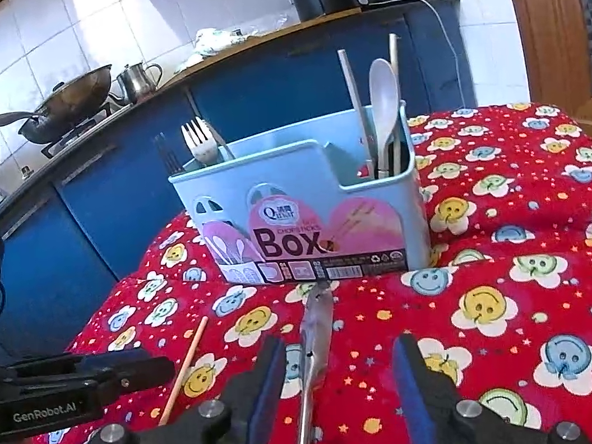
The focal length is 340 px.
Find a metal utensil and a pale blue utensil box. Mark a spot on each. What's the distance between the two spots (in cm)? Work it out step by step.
Metal utensil: at (315, 329), depth ≈ 21.9 cm
Pale blue utensil box: at (291, 210), depth ≈ 23.3 cm
Offset in the image plane ≈ 8.0 cm
Depth offset = 23.3 - 21.9 = 1.4 cm
Straight-line distance = sqrt(offset in the image plane^2 + depth offset^2) = sqrt(8.0^2 + 1.4^2) = 8.1 cm
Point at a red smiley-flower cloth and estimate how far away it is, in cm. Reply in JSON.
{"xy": [553, 309], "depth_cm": 16.9}
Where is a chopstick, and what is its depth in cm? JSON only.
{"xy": [194, 344], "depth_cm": 24.5}
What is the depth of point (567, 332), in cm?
15.5
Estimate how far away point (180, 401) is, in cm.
21.0
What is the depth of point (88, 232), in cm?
62.7
